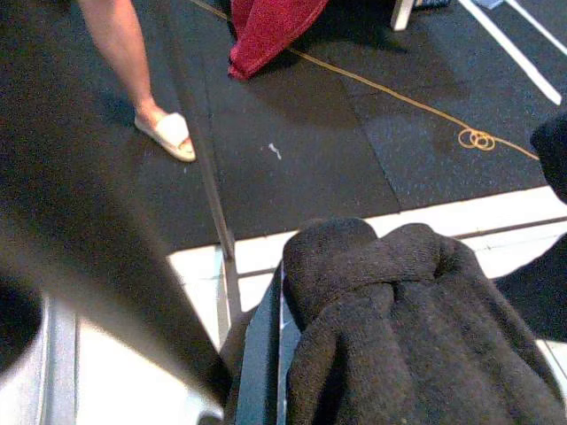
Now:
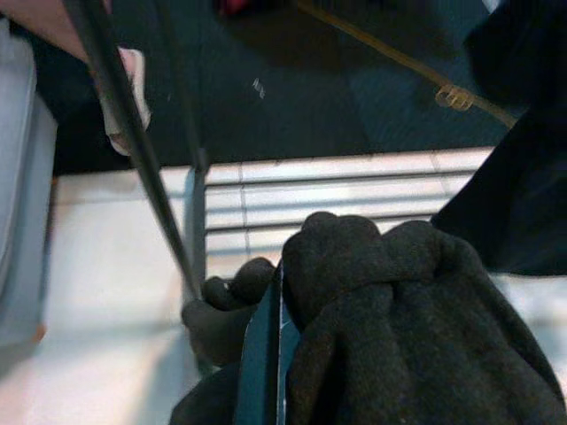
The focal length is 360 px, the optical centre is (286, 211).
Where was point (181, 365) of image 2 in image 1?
out of view
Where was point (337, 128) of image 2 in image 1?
[362, 185]
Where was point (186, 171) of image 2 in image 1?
[212, 251]
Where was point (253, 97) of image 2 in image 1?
[271, 161]
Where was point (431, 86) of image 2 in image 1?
[451, 127]
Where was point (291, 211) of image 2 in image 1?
hidden
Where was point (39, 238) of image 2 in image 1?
[72, 364]
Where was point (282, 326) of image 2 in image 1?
on the gripper
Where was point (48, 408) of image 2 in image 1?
out of view
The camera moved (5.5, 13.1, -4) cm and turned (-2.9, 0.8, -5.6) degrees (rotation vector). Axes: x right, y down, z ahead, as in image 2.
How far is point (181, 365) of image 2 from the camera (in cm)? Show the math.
In image 1: out of view, so can't triangulate
Depth by eye ≈ 67.8 cm
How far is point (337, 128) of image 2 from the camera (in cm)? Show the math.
In image 1: (362, 185)
Lens distortion: small
With the camera's turn undone = (362, 185) rotated by (2.9, -0.8, 5.6) degrees = (360, 174)
Disparity in y = 174 - 128 = 46 px
Pixels from centre = 174 - 211 = -37 px
Depth = (focal length × move down - pixels from centre × move ahead) / disparity = (360 × 13.1 - (-37) × (-4)) / 46 = (4716 - 148) / 46 = 4568 / 46 = 99.3 cm
